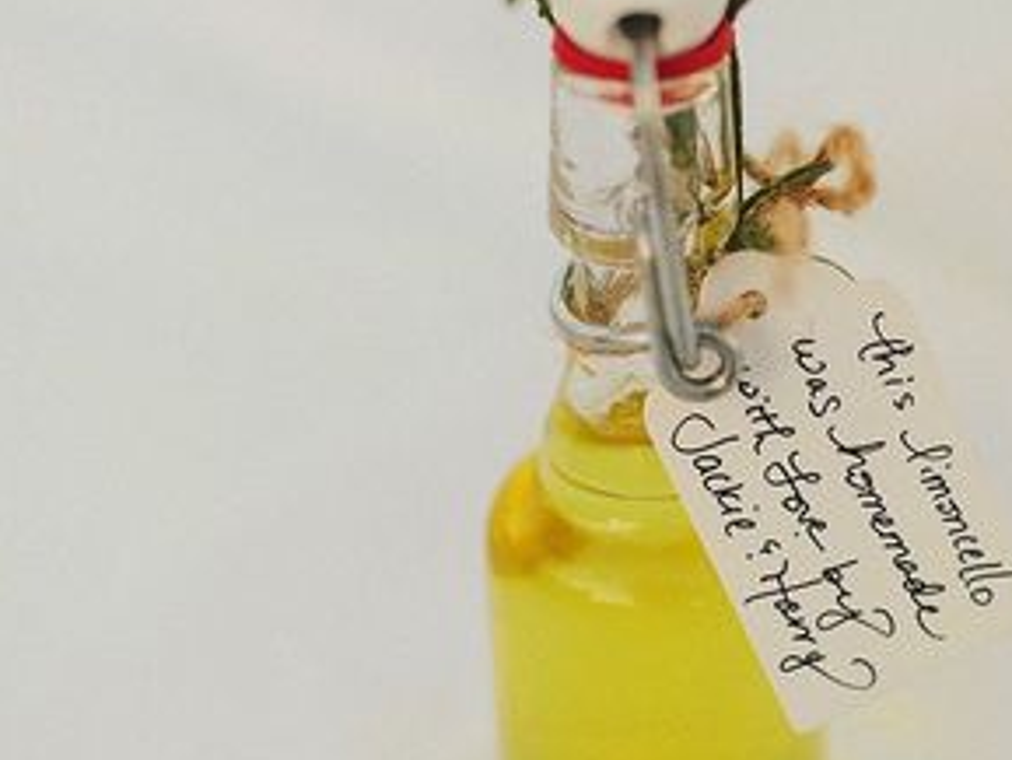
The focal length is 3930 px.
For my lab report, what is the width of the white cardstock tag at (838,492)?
3.1 cm.
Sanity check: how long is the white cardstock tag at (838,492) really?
5.0 cm.
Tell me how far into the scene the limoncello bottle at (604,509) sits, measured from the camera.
45.1 cm.
